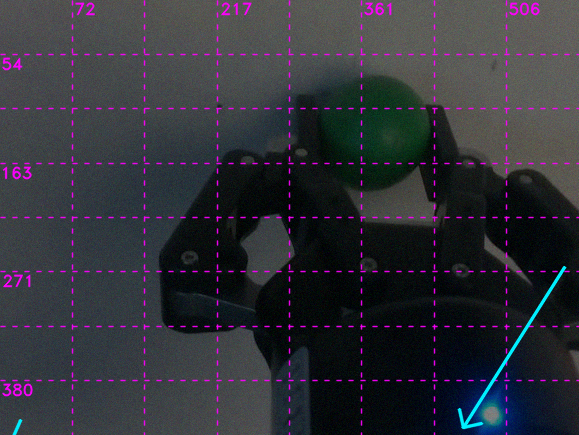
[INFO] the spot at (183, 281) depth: 15 centimetres
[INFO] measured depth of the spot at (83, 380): 36 centimetres
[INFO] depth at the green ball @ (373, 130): 21 centimetres
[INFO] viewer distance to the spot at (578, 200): 31 centimetres
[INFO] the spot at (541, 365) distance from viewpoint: 11 centimetres
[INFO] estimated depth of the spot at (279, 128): 27 centimetres
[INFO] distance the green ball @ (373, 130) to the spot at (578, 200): 15 centimetres
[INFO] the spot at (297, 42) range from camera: 25 centimetres
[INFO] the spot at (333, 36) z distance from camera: 25 centimetres
